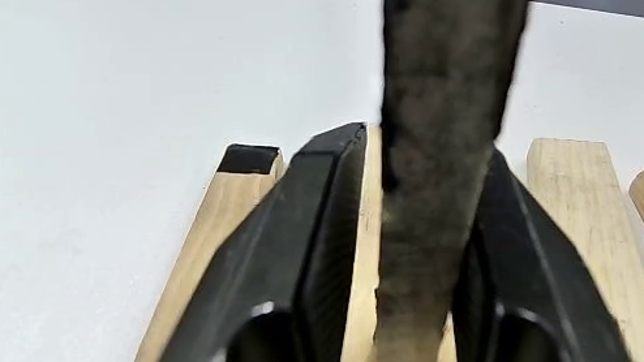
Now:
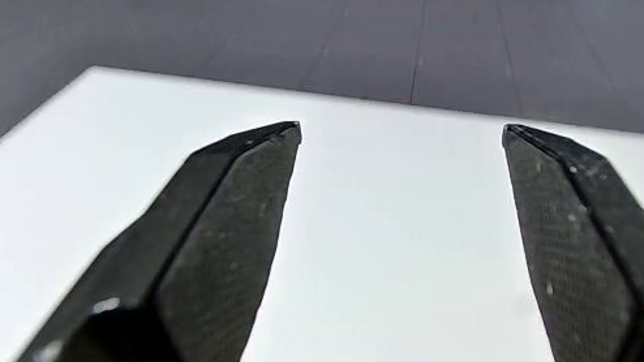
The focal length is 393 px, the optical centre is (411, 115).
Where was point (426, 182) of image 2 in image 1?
hidden
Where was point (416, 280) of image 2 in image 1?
hidden
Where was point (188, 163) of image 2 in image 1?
on the gripper
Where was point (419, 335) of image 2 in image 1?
hidden
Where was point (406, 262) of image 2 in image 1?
hidden
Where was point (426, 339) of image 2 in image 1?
hidden
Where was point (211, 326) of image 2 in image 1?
on the gripper
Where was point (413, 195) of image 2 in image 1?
hidden
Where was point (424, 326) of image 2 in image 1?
hidden
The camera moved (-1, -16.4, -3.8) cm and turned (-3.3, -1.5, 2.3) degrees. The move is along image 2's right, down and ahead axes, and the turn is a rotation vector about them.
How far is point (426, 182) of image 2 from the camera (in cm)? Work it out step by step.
In image 1: hidden, so can't triangulate
Depth by eye ≈ 36.6 cm
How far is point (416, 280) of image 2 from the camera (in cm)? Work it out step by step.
In image 1: hidden, so can't triangulate
Depth by eye ≈ 29.2 cm
